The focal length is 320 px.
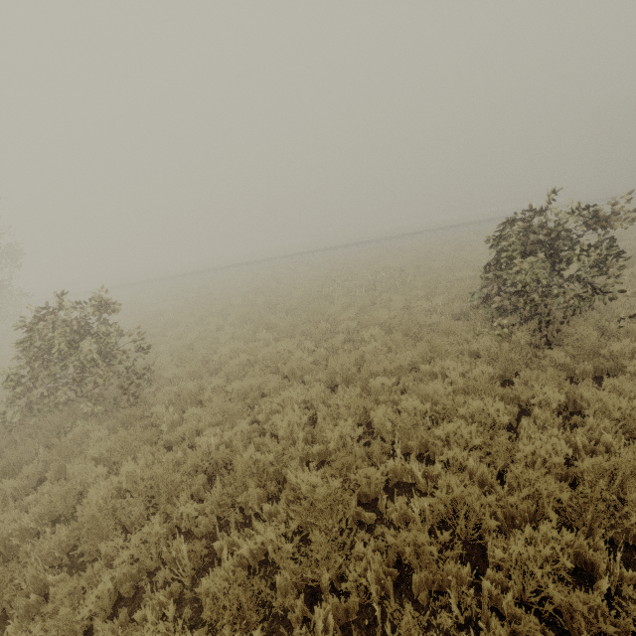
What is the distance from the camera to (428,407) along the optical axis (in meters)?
5.50

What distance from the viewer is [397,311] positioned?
1065cm

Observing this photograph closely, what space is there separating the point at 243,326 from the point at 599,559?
449 inches

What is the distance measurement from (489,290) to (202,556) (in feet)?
26.9

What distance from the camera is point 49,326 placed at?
6703 mm

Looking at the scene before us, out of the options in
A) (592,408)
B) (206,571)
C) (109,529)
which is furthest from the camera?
(592,408)

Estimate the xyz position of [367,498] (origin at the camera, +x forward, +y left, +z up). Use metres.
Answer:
(4.32, -0.67, -2.45)

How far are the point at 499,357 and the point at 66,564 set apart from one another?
25.8ft

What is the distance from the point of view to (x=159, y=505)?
4727 mm

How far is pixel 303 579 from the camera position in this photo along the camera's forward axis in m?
3.50

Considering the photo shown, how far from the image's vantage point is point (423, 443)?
5.04 m

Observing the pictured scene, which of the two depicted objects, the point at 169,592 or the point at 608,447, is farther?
the point at 608,447

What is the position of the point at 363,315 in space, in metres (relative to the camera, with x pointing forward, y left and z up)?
(11.07, -1.57, 0.09)

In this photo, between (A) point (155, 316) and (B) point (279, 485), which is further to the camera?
(A) point (155, 316)

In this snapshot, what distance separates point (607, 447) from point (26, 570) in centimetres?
753

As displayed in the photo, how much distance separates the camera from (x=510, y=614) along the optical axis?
9.43 feet

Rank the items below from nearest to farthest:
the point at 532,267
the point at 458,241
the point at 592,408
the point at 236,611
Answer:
the point at 236,611, the point at 592,408, the point at 532,267, the point at 458,241

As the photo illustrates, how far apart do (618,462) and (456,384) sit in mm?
2480

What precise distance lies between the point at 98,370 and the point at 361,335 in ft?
21.1

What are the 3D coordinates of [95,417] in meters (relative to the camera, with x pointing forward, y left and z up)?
(7.46, 5.21, -2.34)

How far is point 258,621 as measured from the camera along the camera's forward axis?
3248 millimetres

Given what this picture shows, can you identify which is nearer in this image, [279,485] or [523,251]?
[279,485]

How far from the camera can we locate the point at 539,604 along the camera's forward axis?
300 centimetres
